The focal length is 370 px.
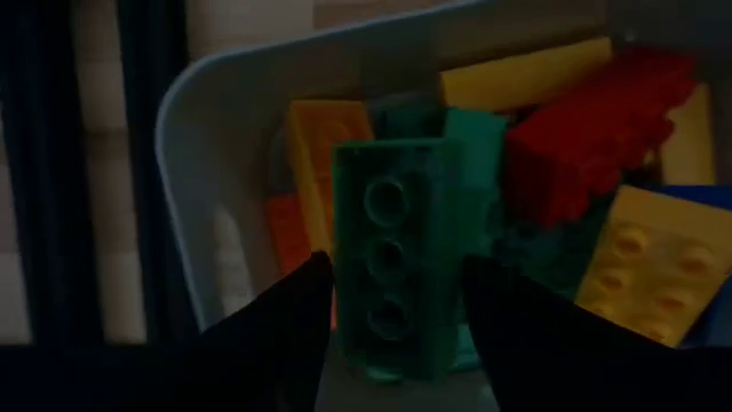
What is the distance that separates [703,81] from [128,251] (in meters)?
0.262

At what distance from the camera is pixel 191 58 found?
17.3 cm

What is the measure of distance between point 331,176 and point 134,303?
0.433ft

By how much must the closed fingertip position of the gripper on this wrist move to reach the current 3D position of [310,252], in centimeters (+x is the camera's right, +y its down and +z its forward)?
(-3.5, -0.1, 4.8)

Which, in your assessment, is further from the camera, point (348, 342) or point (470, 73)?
point (470, 73)

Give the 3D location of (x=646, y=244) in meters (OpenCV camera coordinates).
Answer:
(0.084, 0.011, 0.111)

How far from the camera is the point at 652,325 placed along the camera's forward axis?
0.122 m

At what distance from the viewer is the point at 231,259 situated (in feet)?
0.427

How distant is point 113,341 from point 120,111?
118mm

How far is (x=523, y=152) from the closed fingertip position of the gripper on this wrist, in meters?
0.051

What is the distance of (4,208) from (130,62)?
0.351 feet

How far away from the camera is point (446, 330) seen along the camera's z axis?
0.324 feet

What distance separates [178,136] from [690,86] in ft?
0.520

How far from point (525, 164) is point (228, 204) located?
10.1 centimetres

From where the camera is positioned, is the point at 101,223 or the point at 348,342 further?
the point at 101,223

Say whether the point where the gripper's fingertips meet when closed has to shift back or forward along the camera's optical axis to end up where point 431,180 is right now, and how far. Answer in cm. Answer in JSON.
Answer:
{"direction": "back", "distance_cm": 2.0}

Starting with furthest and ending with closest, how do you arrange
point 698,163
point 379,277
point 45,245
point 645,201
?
point 45,245 > point 698,163 > point 645,201 > point 379,277

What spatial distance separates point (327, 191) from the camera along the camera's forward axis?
0.136 meters

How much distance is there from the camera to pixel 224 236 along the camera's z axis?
0.127 m

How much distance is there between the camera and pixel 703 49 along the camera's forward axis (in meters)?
0.133

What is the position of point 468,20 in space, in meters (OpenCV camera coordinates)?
(0.028, -0.054, 0.104)

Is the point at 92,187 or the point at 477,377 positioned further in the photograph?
the point at 92,187

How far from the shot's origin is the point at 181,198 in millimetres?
106

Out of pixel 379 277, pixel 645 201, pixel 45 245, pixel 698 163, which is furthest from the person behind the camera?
pixel 45 245

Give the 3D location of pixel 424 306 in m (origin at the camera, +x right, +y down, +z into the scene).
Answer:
(0.014, 0.025, 0.094)

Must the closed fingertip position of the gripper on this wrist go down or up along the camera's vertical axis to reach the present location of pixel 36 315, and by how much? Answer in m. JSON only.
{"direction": "down", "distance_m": 0.031}

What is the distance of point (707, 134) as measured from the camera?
0.138 m
